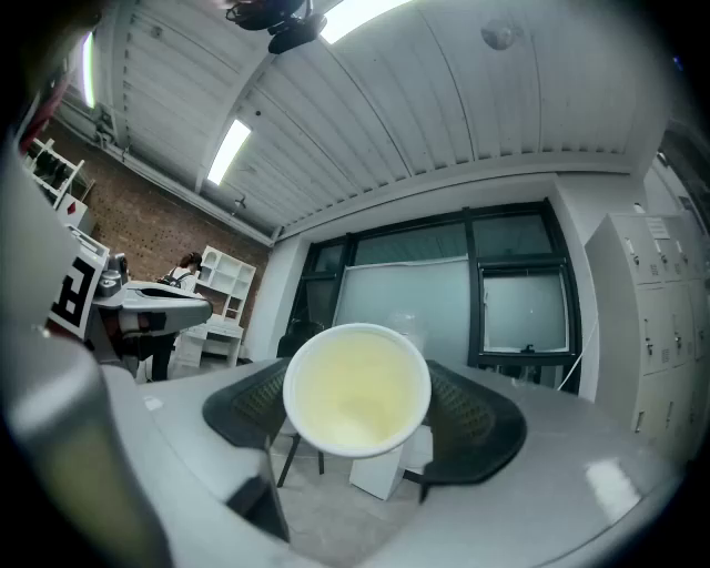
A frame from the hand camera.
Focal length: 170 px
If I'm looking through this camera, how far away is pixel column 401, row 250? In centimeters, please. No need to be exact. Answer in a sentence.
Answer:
Looking through the camera, pixel column 401, row 250 is about 209 centimeters away.
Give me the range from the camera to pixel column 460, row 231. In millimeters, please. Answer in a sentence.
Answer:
Looking through the camera, pixel column 460, row 231 is about 1699 millimeters away.
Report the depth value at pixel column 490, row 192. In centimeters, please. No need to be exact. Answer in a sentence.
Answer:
From the viewpoint of this photo, pixel column 490, row 192 is 129 centimeters away.
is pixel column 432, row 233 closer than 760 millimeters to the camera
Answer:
Nope.
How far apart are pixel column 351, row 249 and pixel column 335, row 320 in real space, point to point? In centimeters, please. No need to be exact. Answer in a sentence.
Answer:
The real-world distance between pixel column 351, row 249 and pixel column 335, row 320 is approximately 108 centimeters.
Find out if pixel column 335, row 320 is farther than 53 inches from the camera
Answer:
Yep.
